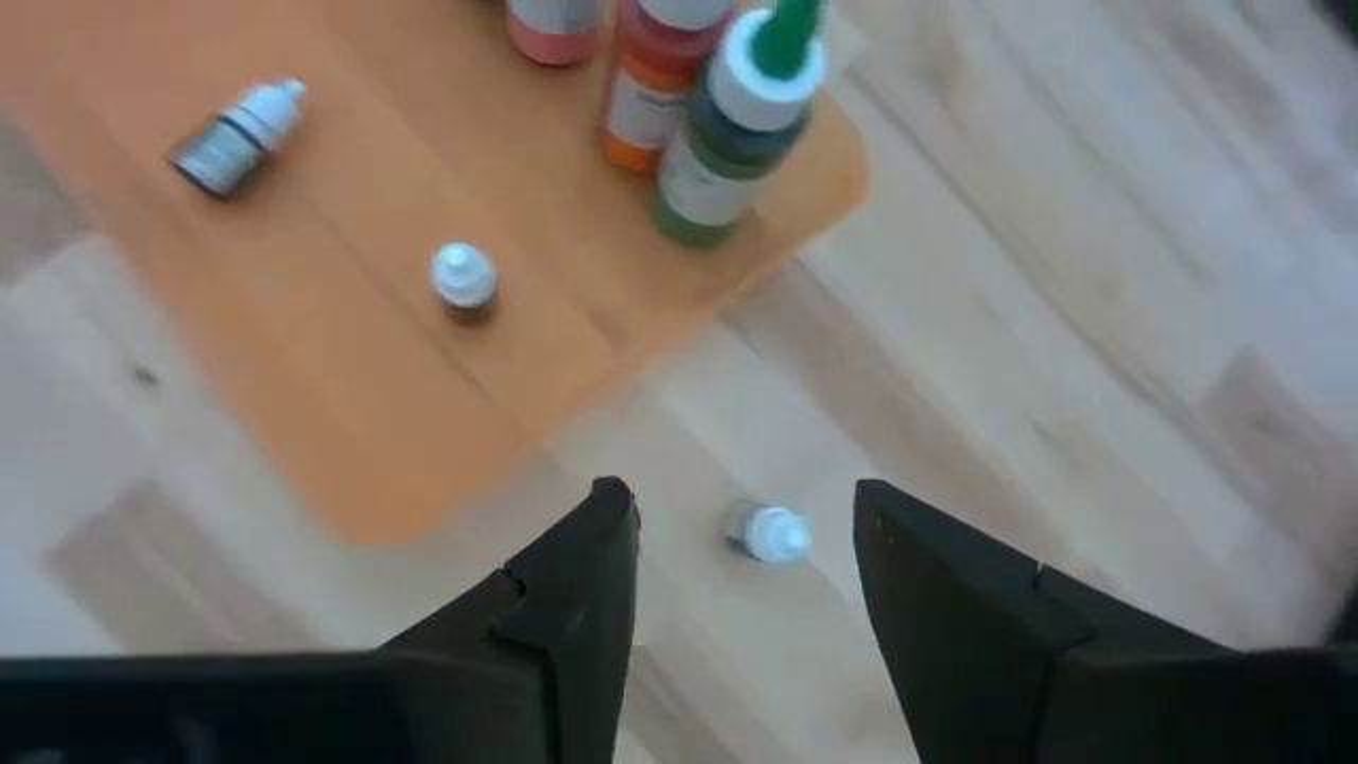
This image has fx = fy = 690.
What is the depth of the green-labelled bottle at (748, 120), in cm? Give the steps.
Physical span ~ 3.1 cm
Edge pixels: (694, 93), (794, 143)
Span in the image = sqrt((794 - 694)**2 + (143 - 93)**2) = 112 px
Depth = focal length * physical span / span in the image = 690 * 3.1 / 112 = 19.1 cm
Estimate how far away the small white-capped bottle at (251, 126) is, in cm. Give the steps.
Physical span ~ 4.8 cm
Edge pixels: (195, 183), (297, 81)
Span in the image = sqrt((297 - 195)**2 + (183 - 81)**2) = 144 px
Depth = focal length * physical span / span in the image = 690 * 4.8 / 144 = 23.0 cm
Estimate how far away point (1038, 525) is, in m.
0.280
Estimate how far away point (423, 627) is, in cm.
6.3
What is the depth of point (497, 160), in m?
0.258
